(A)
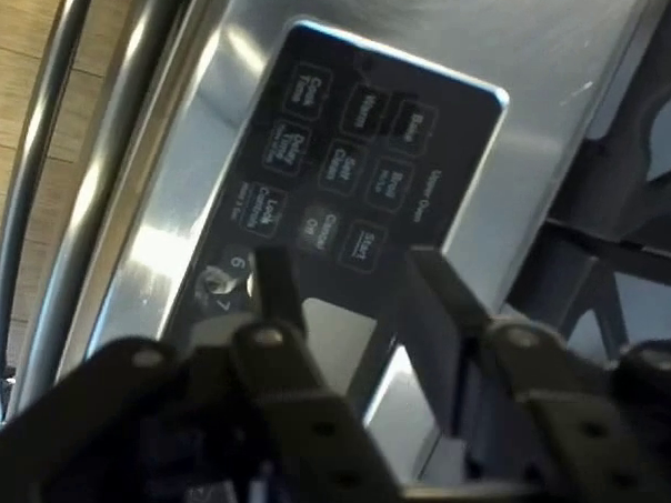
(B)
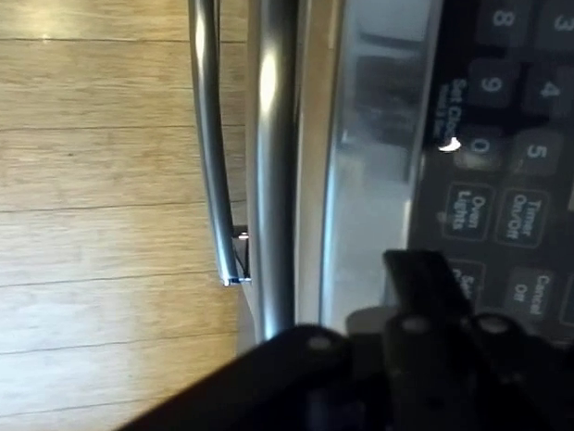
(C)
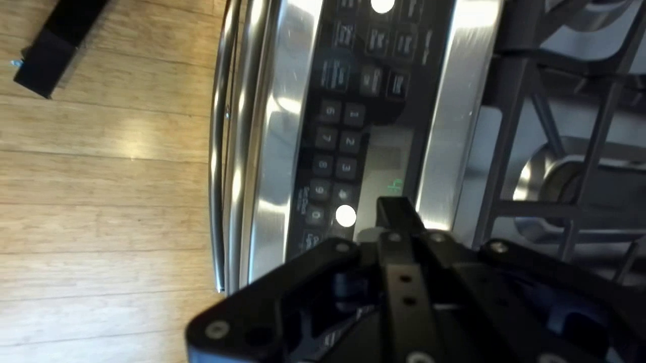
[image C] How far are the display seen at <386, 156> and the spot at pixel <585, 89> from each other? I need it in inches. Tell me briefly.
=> 7.0 inches or so.
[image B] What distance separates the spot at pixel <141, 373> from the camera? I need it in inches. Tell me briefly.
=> 51.8 inches or so.
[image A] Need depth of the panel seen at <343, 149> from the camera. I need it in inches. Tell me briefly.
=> Roughly 12.3 inches.
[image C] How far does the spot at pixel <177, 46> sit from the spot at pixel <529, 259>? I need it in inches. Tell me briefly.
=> Just about 42.3 inches.
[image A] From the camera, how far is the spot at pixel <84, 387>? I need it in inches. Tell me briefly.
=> Roughly 4.3 inches.
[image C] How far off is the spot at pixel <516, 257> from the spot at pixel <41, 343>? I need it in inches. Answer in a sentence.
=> It's about 54.6 inches.
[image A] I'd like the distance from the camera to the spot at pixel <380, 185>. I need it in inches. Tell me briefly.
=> 12.6 inches or so.
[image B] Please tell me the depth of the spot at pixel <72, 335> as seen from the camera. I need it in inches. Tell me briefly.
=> Maybe 48.9 inches.
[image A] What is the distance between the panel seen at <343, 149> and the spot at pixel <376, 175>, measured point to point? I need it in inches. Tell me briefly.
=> About 0.6 inches.
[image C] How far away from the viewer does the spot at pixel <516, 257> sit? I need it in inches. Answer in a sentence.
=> It's about 4.5 inches away.
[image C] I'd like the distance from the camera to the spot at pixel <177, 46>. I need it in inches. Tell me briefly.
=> 39.4 inches.
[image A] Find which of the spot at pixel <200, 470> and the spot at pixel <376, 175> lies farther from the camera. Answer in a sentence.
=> The spot at pixel <376, 175> sits farther back.
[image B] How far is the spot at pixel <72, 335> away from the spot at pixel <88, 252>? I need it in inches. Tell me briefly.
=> Around 7.0 inches.
